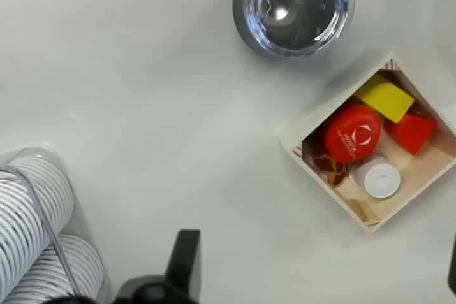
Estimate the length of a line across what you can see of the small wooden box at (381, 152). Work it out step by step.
Physical size ~ 14.6 cm
Edges: (326, 87), (417, 195)
Apparent size = sqrt((417 - 326)**2 + (195 - 87)**2) = 141 px
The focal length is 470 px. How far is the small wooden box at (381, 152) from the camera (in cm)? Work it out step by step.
Distance = focal length * physical size / apparent size = 470 * 14.6 / 141 = 48.7 cm
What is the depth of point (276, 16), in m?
0.363
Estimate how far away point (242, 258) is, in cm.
55.8
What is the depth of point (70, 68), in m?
0.471
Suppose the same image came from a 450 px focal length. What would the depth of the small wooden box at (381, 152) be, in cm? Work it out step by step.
Distance = focal length * physical size / apparent size = 450 * 14.6 / 141 = 46.6 cm
